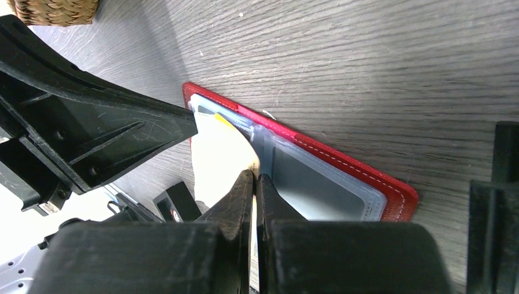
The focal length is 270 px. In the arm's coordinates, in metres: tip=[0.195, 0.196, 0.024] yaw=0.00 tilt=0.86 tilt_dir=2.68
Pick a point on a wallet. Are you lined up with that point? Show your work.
Wallet: pixel (287, 149)
Spot straight below the gripper: (273, 168)
Gap right in the image ≈ 0.014 m
Gap up in the image ≈ 0.021 m
Image right, in the arm's axes = (cos(yaw), sin(yaw)) = (cos(0.00), sin(0.00)) = (1.000, 0.000)
Image up, in the arm's axes = (-sin(yaw), cos(yaw)) = (0.000, 1.000)
Move = gap right × image right + gap up × image up = 0.014 × (1.000, 0.000) + 0.021 × (0.000, 1.000) = (0.014, 0.021) m
Goal = tip + move = (0.195, 0.196) + (0.014, 0.021) = (0.209, 0.217) m
Distance to move = √(0.014² + 0.021²) = 0.025 m
Lined up (within 0.02 m)? 0.025 ≥ 0.02, so no
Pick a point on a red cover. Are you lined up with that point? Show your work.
Red cover: pixel (401, 194)
Spot straight below the gripper: (273, 168)
Gap right in the image ≈ 0.069 m
Gap up in the image ≈ 0.024 m, ignoring height (the point only appears below the landing spot because of the viewpoint)
Image right, in the arm's axes = (cos(yaw), sin(yaw)) = (cos(0.00), sin(0.00)) = (1.000, 0.000)
Image up, in the arm's axes = (-sin(yaw), cos(yaw)) = (0.000, 1.000)
Move = gap right × image right + gap up × image up = 0.069 × (1.000, 0.000) + 0.024 × (0.000, 1.000) = (0.069, 0.024) m
Goal = tip + move = (0.195, 0.196) + (0.069, 0.024) = (0.264, 0.220) m
Distance to move = √(0.069² + 0.024²) = 0.073 m
Lined up (within 0.02 m)? 0.073 ≥ 0.02, so no
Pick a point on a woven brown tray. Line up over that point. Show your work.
Woven brown tray: pixel (33, 15)
Spot straight below the gripper: (273, 168)
Gap right in the image ≈ -0.207 m
Gap up in the image ≈ 0.073 m
Image right, in the arm's axes = (cos(yaw), sin(yaw)) = (cos(0.00), sin(0.00)) = (1.000, 0.000)
Image up, in the arm's axes = (-sin(yaw), cos(yaw)) = (0.000, 1.000)
Move = gap right × image right + gap up × image up = -0.207 × (1.000, 0.000) + 0.073 × (0.000, 1.000) = (-0.207, 0.073) m
Goal = tip + move = (0.195, 0.196) + (-0.207, 0.073) = (-0.012, 0.269) m
Distance to move = √((-0.207)² + 0.073²) = 0.219 m
Lined up before moving (within 0.02 m)? 0.219 ≥ 0.02, so no
